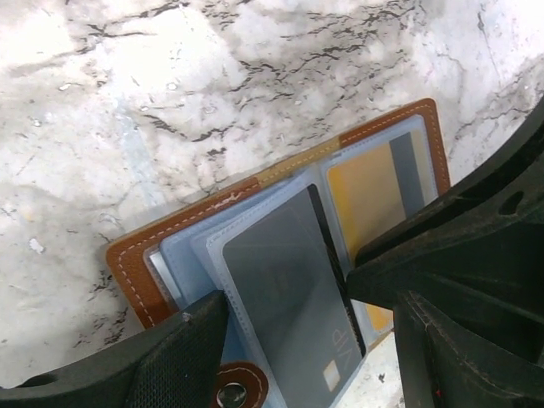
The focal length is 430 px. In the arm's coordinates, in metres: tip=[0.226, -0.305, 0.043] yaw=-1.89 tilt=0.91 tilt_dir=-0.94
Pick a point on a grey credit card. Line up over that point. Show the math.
Grey credit card: at (278, 255)
Spot straight below the gripper: (283, 288)
Gap right in the picture ~ -0.001 m
Gap up in the picture ~ 0.012 m
Picture right, in the arm's axes = (cos(yaw), sin(yaw)) = (cos(-1.89), sin(-1.89)) = (-0.314, -0.949)
Picture up, in the arm's axes = (-sin(yaw), cos(yaw)) = (0.949, -0.314)
Move = gap right * picture right + gap up * picture up = -0.001 * (-0.314, -0.949) + 0.012 * (0.949, -0.314) = (0.012, -0.003) m
Target = tip + move = (0.226, -0.305) + (0.012, -0.003) = (0.238, -0.308) m
Distance to move = sqrt(0.012**2 + (-0.003)**2) = 0.012 m
Lined up before moving (within 0.02 m)? 0.012 < 0.02, so yes
